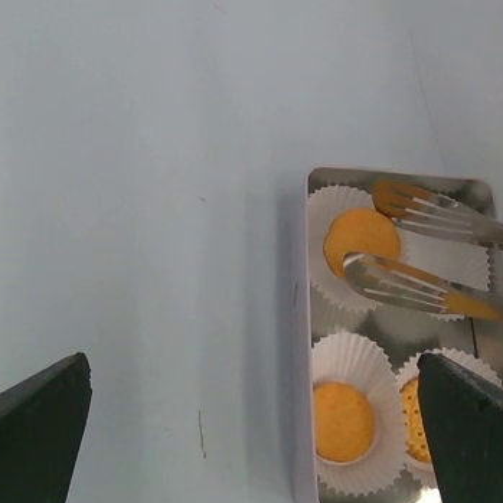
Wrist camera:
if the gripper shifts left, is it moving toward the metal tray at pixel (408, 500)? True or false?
False.
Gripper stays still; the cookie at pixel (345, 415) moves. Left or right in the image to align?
Left.
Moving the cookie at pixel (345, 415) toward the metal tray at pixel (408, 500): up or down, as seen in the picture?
Down.
